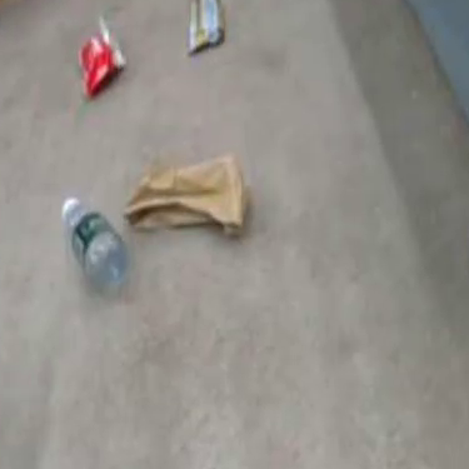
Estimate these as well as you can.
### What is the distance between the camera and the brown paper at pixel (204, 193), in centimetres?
approximately 85.9 centimetres

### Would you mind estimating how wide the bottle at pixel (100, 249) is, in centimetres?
approximately 6.1 centimetres

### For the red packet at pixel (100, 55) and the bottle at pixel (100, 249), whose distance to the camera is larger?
the red packet

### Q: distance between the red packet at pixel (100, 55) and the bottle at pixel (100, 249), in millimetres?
approximately 484 millimetres

